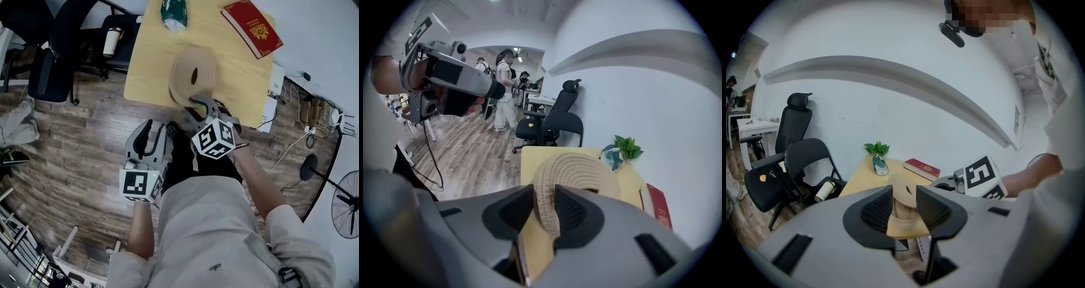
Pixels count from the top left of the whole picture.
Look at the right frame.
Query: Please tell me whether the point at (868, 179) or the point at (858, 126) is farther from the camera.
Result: The point at (858, 126) sits farther back.
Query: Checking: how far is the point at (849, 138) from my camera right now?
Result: I'd say 68 cm.
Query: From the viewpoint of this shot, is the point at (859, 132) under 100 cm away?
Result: Yes.
